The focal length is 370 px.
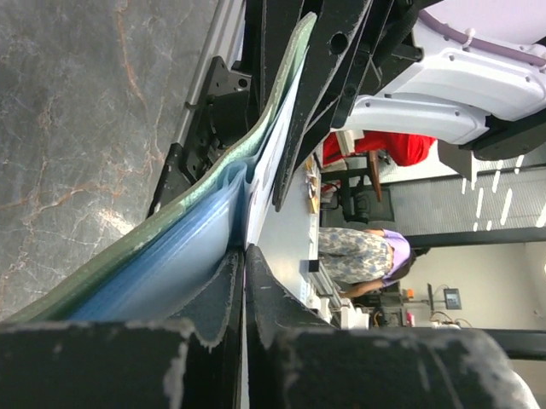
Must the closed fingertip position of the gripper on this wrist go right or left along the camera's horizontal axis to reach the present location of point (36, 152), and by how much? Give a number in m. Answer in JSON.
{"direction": "left", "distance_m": 0.143}

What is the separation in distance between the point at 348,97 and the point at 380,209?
3989mm

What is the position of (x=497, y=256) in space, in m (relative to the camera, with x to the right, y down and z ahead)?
(2.599, 0.600, 4.422)

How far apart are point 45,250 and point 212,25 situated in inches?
15.44

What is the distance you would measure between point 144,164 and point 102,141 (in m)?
0.052

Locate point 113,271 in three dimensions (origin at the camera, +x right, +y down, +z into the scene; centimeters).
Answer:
(-4.1, 1.7, 9.1)

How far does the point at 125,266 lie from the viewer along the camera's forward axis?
9.3 centimetres

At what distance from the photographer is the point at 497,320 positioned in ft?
14.189

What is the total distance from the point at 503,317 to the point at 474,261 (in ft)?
2.219

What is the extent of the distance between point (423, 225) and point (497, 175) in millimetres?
983

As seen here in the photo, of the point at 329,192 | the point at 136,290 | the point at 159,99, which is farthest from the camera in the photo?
the point at 329,192

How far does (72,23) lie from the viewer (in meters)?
0.269

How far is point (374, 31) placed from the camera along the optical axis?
198 mm

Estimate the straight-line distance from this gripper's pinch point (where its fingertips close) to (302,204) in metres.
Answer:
0.690

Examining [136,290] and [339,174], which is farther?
[339,174]

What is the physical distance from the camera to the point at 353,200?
3.956 meters

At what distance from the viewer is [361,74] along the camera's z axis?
204 millimetres

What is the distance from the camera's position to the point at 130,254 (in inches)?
3.73

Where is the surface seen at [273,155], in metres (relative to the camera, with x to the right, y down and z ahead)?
(0.000, -0.020, 0.154)

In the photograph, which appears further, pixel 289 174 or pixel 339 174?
pixel 339 174

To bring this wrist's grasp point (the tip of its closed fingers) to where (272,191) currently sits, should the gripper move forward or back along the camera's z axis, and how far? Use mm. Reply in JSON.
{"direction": "forward", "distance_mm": 26}

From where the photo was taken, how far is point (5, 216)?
0.680 ft

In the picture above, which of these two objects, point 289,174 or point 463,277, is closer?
point 289,174

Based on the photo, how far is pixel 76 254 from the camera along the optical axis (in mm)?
252

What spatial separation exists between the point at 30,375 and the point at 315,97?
6.30 inches

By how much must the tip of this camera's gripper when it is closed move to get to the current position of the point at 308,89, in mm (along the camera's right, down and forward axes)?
(28, -72, 22)

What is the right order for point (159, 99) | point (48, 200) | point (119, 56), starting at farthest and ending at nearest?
point (159, 99) > point (119, 56) > point (48, 200)
